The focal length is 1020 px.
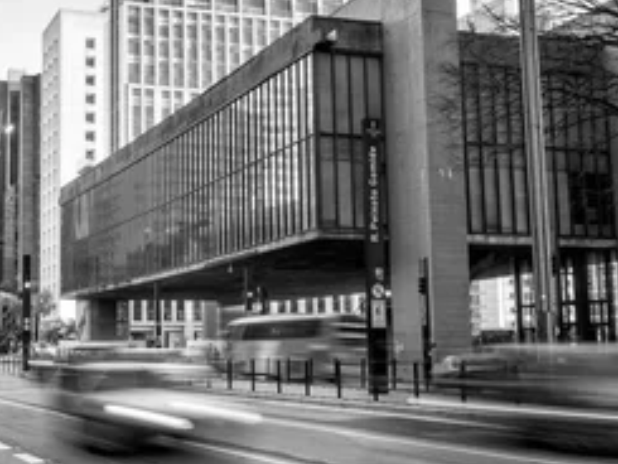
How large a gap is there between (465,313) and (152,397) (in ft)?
105

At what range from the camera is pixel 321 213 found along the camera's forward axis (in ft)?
160

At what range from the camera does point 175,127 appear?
6695 cm

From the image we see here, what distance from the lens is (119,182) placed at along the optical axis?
256 ft

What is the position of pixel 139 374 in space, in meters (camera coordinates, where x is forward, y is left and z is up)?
(14.17, 2.37, -2.00)

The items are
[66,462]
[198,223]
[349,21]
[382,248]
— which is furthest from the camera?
[198,223]

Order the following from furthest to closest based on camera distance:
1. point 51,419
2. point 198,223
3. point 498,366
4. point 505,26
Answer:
point 198,223 > point 505,26 > point 51,419 > point 498,366

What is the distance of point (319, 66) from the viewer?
48229 millimetres

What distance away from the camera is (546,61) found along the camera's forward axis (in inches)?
1752

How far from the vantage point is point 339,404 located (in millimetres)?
28530

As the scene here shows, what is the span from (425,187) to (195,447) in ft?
103

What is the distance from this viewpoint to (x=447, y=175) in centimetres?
4590

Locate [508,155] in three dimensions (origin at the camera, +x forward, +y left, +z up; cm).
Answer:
(5186, -952, 375)

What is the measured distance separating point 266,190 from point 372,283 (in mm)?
20148

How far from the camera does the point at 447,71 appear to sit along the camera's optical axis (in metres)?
36.8

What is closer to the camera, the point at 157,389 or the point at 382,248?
the point at 157,389

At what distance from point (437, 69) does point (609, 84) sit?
12.3 m

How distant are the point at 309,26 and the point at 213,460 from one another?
3720 cm

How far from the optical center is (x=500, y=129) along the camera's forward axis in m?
51.6

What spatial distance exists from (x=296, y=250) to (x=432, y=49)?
12735 millimetres

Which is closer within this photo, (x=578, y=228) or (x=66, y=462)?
(x=66, y=462)

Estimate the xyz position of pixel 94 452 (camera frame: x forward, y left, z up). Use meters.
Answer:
(14.60, 3.11, -3.22)

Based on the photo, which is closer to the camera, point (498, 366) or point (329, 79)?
point (498, 366)
